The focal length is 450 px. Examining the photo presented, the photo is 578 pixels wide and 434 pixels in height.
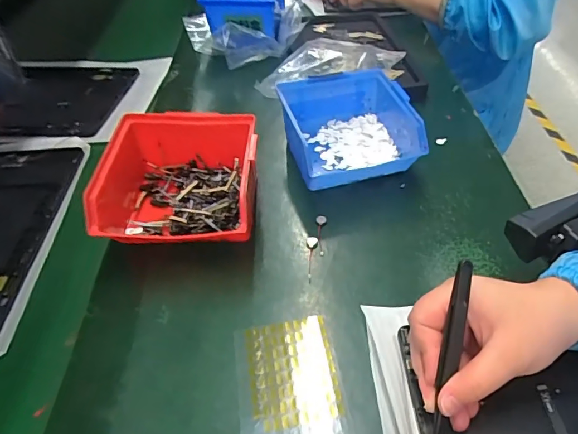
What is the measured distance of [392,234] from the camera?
0.40 metres

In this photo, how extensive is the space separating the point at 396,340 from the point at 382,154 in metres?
0.23

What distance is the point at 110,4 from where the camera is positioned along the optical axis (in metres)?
1.16

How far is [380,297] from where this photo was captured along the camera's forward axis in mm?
351

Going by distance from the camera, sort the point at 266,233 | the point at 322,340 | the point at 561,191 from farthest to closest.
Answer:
the point at 561,191 → the point at 266,233 → the point at 322,340

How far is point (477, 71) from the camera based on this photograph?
75.8 cm

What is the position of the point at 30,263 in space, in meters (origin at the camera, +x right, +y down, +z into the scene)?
(-0.217, 0.040, 0.424)

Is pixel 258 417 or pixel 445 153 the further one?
pixel 445 153

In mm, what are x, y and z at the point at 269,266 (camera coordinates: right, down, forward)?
(-15, 42, 388)

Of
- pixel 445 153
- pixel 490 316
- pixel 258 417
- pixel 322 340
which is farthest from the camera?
pixel 445 153

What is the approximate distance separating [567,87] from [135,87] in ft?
5.58

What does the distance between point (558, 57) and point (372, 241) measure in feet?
5.97

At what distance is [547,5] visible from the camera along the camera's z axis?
1.954 feet

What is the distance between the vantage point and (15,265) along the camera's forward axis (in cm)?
42.3

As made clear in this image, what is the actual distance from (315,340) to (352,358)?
3.1cm

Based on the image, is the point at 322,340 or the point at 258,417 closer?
the point at 258,417

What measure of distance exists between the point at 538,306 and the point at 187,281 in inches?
10.54

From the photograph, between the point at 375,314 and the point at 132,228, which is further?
the point at 132,228

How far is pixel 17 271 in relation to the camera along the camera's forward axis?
16.40 inches

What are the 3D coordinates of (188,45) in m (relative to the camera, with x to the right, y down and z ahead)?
(-0.142, -0.252, 0.699)

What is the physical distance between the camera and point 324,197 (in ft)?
1.47

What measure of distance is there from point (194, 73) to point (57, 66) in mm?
181

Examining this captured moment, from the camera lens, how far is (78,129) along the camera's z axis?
0.57m
